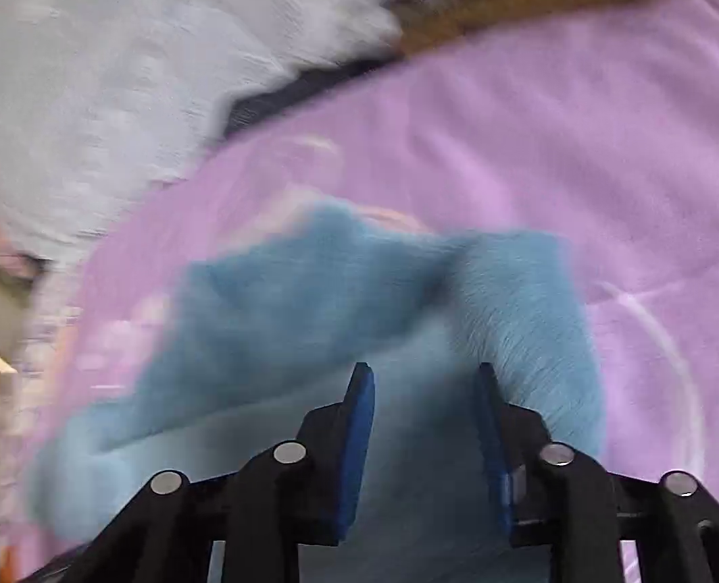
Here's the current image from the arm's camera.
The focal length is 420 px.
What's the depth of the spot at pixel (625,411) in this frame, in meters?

0.11 m

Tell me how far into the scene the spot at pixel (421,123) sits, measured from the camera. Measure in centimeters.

23 cm

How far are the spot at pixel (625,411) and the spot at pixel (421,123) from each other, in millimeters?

191 mm

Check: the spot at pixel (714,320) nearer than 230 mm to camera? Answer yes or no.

Yes

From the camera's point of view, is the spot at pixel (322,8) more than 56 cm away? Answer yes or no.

No

